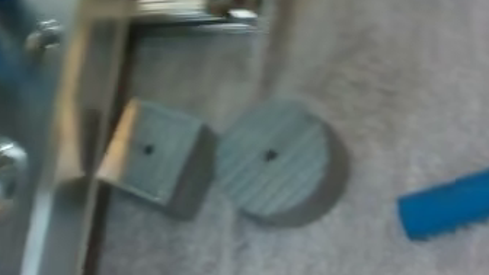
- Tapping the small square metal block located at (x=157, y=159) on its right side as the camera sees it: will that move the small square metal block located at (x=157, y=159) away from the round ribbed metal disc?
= yes
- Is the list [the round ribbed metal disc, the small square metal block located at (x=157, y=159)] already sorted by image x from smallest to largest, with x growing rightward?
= no
